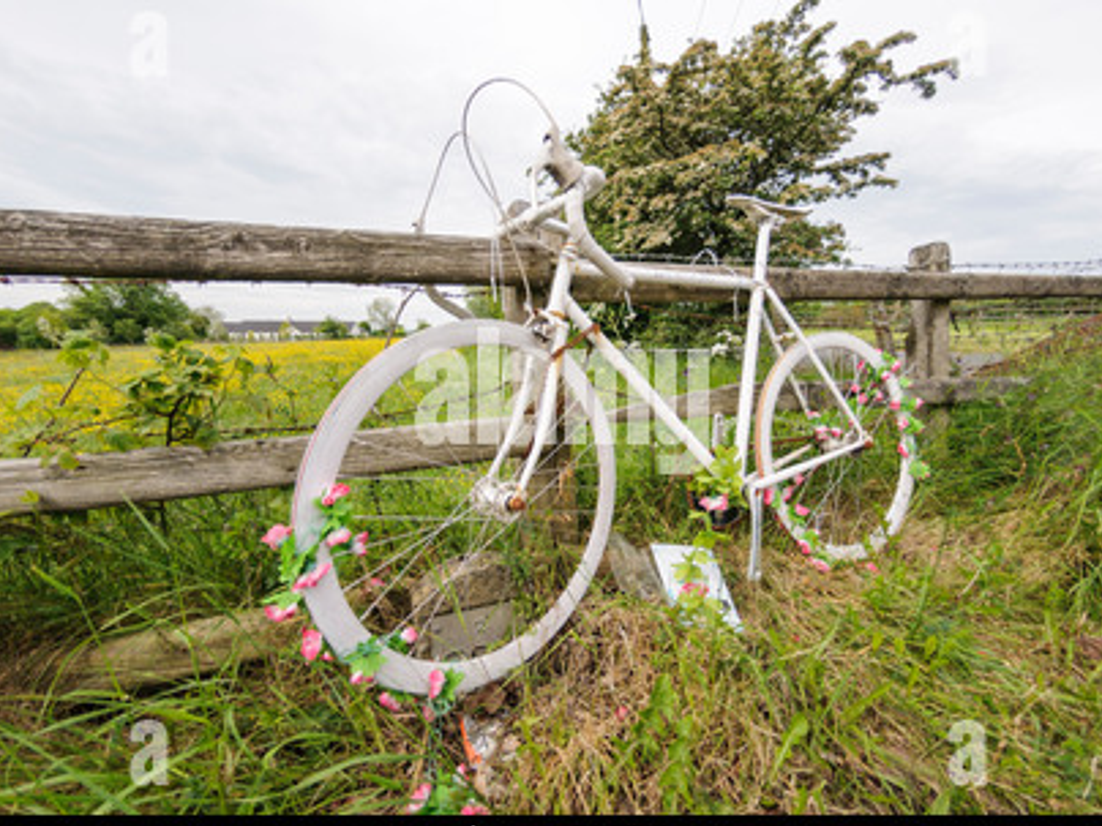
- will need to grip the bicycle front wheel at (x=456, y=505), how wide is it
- roughly 63.4 centimetres
